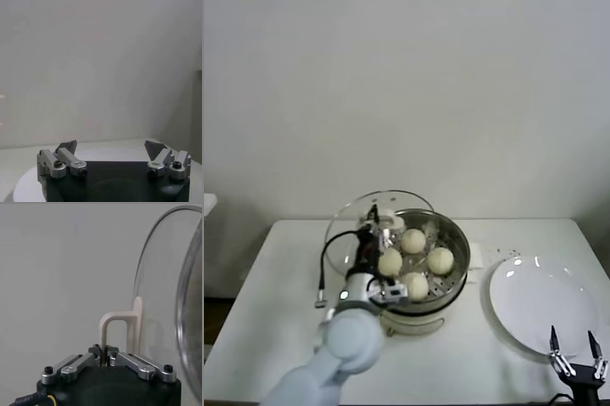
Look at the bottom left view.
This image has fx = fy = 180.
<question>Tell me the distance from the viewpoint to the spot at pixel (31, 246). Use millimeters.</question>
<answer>520mm.</answer>
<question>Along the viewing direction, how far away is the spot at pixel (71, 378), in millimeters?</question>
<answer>151mm.</answer>
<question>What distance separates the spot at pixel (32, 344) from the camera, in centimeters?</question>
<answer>52.8cm.</answer>
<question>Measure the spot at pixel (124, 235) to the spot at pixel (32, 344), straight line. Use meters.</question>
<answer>0.416m.</answer>
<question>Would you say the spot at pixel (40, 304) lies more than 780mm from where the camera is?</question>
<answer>Nope.</answer>
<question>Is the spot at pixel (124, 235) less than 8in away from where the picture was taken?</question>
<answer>Nope.</answer>
